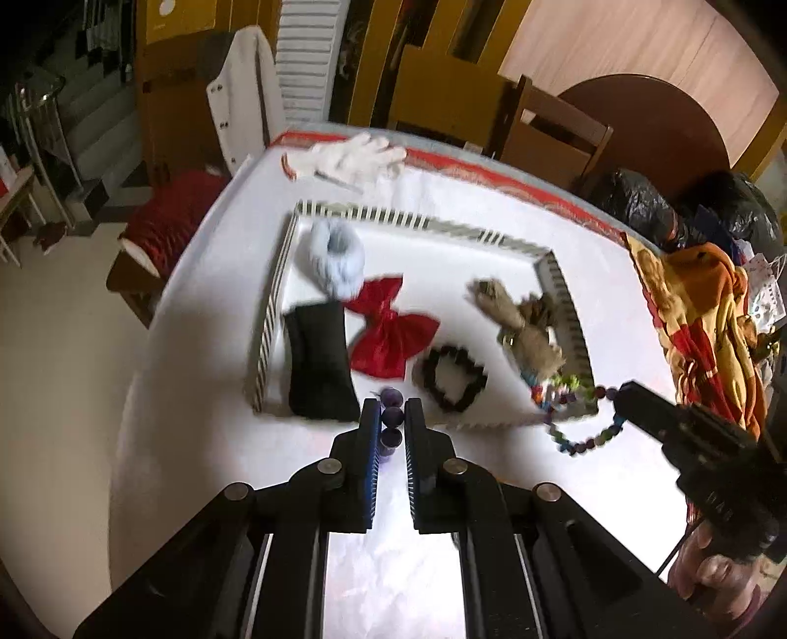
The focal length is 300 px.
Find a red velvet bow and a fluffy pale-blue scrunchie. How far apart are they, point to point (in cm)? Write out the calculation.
Red velvet bow: at (394, 338), depth ≈ 26.5 cm
Fluffy pale-blue scrunchie: at (334, 245), depth ≈ 26.4 cm
Offset in the image plane ≈ 10.1 cm
Depth offset = 26.5 − 26.4 = 0.1 cm
Total distance = √(offset in the image plane² + depth offset²) = √(10.1² + 0.1²) = 10.1 cm
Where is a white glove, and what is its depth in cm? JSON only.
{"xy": [362, 158], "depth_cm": 40.6}
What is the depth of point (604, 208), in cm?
75.3
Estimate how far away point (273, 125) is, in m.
0.69
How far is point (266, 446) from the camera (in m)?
0.22
